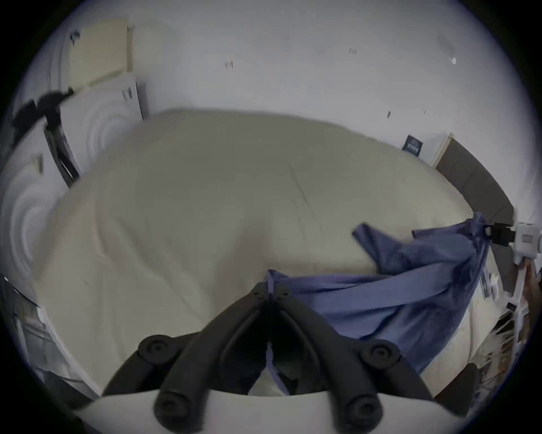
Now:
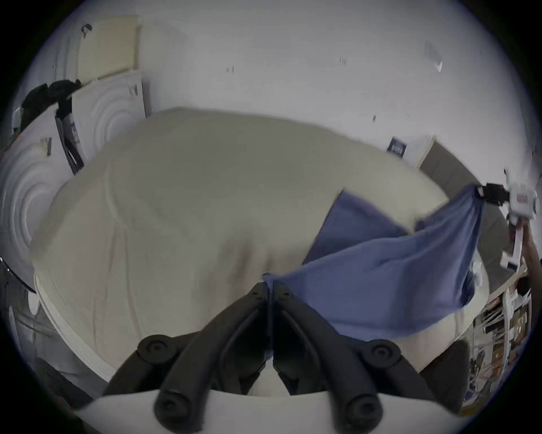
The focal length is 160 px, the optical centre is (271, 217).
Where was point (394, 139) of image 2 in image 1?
[410, 137]
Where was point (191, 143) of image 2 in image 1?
[183, 150]
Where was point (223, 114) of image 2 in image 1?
[223, 114]
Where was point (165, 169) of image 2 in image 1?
[151, 185]
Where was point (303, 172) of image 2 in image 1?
[314, 183]
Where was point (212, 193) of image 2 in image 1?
[201, 218]
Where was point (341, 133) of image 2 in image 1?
[353, 131]
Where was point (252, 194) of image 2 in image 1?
[249, 219]
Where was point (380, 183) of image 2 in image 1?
[400, 191]
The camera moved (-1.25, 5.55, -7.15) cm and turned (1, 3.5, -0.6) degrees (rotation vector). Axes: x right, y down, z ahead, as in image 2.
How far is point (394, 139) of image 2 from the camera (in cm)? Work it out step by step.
In image 1: (410, 137)
Lens distortion: too large to triangulate
Depth ~ 88.0 cm
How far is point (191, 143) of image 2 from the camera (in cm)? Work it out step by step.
In image 1: (183, 150)
Lens distortion: too large to triangulate
Depth ~ 45.3 cm
